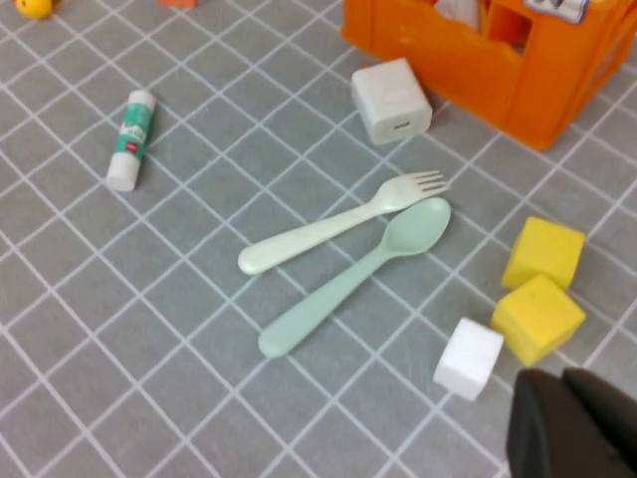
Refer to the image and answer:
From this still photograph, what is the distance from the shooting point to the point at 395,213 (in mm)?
432

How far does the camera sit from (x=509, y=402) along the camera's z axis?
0.367m

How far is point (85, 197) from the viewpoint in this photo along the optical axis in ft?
1.482

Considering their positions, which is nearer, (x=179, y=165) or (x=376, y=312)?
(x=376, y=312)

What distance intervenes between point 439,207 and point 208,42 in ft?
0.810

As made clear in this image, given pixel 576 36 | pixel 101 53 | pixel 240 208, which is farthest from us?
pixel 101 53

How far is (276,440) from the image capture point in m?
0.364

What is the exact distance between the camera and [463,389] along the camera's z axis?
1.179 ft

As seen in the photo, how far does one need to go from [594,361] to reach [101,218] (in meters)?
0.348

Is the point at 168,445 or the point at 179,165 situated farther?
the point at 179,165

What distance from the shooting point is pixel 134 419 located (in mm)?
374

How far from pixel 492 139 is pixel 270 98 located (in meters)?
0.176

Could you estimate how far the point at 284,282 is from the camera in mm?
411

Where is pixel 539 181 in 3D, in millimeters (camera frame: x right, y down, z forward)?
(161, -51, 436)

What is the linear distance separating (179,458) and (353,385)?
11.3 centimetres

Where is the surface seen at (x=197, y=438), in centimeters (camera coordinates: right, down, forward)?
(-7.2, 11.2, 36.7)

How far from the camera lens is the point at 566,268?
36.7 centimetres

